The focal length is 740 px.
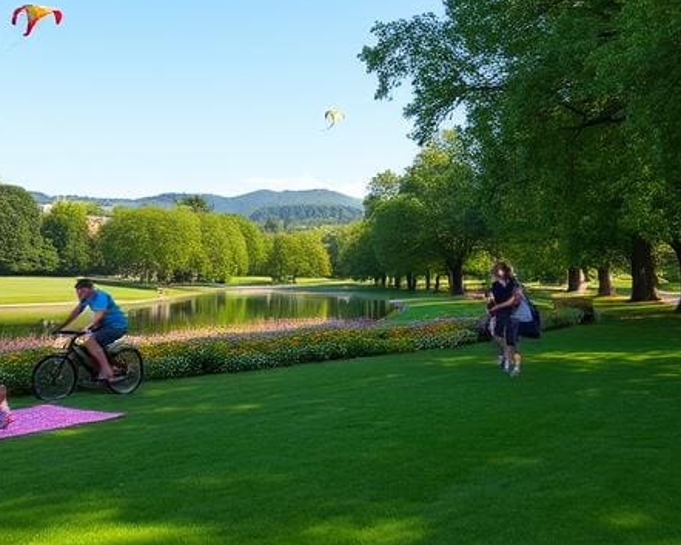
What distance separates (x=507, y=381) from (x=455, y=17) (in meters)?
11.1

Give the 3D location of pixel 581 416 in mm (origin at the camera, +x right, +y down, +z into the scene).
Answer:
(3467, 2019, 10530)

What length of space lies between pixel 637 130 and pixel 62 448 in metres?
10.3

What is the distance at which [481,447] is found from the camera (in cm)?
915

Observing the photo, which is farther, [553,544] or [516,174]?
[516,174]

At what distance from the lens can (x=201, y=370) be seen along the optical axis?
18.3 m

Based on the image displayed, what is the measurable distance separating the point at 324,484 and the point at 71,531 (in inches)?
90.0

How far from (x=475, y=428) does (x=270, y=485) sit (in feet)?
10.4

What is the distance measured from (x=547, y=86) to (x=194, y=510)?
13452 millimetres

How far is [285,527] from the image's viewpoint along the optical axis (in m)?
6.93

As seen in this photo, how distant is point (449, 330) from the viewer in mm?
23133

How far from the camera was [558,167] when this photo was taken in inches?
796

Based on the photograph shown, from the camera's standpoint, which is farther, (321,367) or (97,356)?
(321,367)

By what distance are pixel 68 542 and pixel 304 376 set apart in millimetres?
9545

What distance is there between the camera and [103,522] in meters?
7.34

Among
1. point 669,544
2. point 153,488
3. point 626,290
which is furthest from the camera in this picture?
point 626,290

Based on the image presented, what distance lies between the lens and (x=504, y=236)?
4467 cm

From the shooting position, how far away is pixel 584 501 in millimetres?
6949

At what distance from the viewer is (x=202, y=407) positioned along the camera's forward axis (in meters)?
13.2

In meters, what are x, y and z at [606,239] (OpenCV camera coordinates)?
(12.69, -1.55, 33.80)

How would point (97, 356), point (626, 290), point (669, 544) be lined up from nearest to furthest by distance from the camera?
point (669, 544) → point (97, 356) → point (626, 290)

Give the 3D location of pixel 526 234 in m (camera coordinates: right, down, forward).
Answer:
(9.87, -2.01, 38.05)

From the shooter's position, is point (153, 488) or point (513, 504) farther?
point (153, 488)
